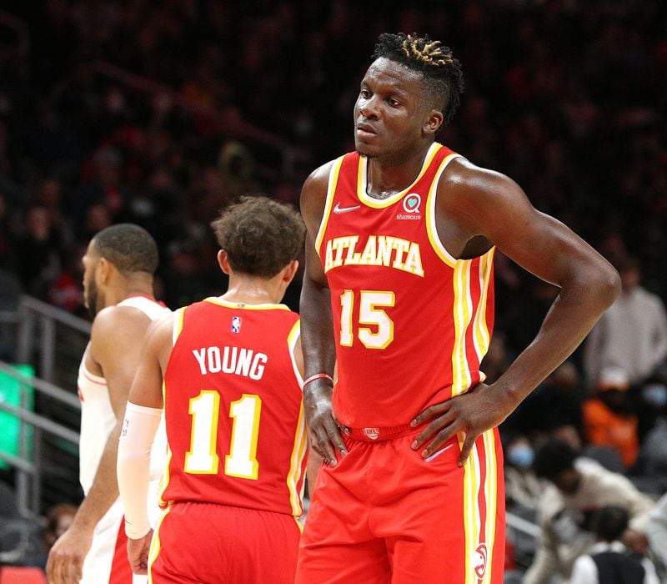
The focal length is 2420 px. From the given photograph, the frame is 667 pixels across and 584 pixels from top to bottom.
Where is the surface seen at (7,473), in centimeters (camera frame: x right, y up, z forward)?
(-271, -151, 2008)

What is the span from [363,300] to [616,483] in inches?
419

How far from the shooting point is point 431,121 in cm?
735

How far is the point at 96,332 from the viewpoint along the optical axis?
9.81 meters

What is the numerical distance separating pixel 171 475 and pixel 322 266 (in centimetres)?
95

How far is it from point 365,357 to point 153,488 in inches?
108

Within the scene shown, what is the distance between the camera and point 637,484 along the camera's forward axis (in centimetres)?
2127

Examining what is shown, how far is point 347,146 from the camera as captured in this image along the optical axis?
30234mm

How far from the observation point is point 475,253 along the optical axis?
723 cm

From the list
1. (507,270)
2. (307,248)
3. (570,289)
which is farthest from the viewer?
(507,270)

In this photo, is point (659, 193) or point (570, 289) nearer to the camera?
point (570, 289)

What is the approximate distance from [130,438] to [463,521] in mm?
1935

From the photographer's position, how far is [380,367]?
280 inches

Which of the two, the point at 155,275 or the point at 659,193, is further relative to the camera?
the point at 659,193

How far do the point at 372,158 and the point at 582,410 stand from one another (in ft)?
54.3

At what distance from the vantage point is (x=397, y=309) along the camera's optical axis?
279 inches

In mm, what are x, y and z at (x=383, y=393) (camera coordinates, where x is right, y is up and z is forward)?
(146, -299, 7125)

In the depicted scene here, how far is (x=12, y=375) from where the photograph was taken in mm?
18125

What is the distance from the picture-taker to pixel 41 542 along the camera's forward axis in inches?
642

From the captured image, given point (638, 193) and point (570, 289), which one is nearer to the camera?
point (570, 289)

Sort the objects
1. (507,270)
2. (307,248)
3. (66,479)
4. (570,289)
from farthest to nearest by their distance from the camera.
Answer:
1. (507,270)
2. (66,479)
3. (307,248)
4. (570,289)

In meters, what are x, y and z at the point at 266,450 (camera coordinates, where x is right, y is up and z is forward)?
(-0.23, -0.54, 8.30)

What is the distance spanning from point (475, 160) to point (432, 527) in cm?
2311
